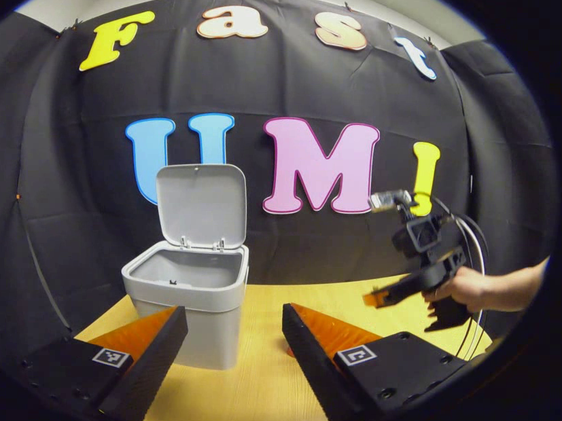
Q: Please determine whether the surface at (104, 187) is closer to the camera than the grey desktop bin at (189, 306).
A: Nope
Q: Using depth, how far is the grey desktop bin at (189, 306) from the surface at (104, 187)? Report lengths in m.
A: 0.609 metres
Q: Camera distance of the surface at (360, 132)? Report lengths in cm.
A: 59.1 centimetres
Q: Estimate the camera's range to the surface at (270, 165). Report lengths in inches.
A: 24.2 inches
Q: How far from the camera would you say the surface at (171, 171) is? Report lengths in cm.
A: 39.8 centimetres
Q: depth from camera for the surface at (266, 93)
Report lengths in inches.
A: 20.9 inches
